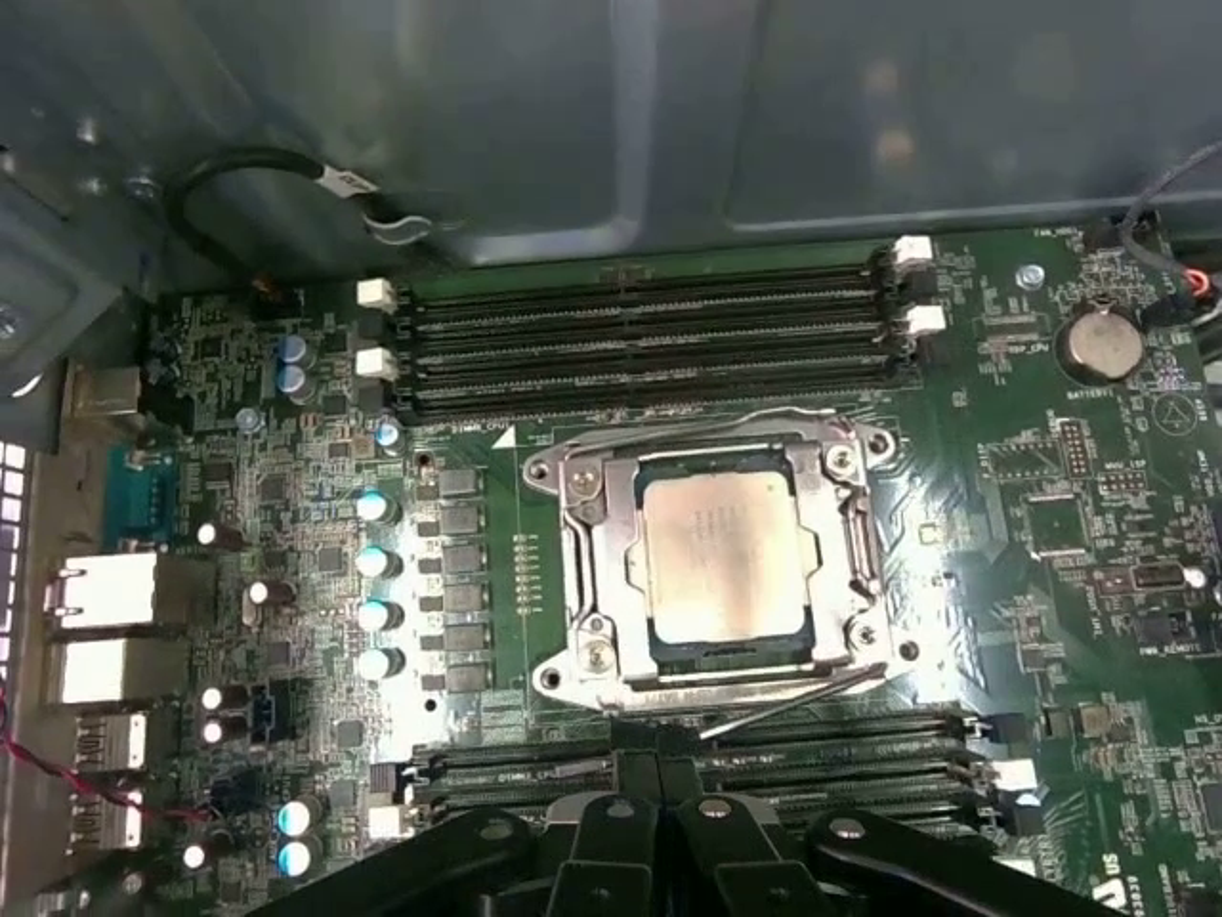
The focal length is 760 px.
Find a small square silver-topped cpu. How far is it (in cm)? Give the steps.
Position in the image: (722, 535)
Edge pixels: (717, 475), (731, 641)
Size in the image = √((731 - 717)² + (641 - 475)²) = 167 px
True size ≈ 4.3 cm
Distance = focal length × true size / size in the image = 760 × 4.3 / 167 = 19.6 cm
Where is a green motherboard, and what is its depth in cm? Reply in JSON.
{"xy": [1041, 497], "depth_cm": 20.8}
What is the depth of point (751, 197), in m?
0.20
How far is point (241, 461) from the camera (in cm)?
21.6
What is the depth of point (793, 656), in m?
0.20
